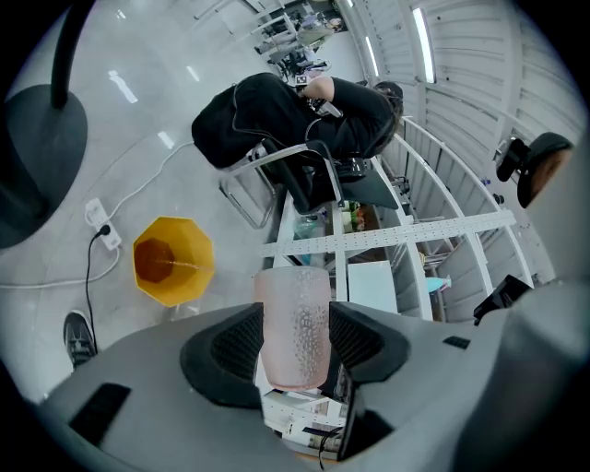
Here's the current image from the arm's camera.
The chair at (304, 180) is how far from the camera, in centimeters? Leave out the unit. 83.0
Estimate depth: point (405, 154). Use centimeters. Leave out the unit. 114.1
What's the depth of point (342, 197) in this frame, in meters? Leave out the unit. 0.671
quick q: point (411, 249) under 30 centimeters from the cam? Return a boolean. False
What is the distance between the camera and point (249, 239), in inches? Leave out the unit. 36.5
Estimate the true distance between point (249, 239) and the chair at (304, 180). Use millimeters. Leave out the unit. 535
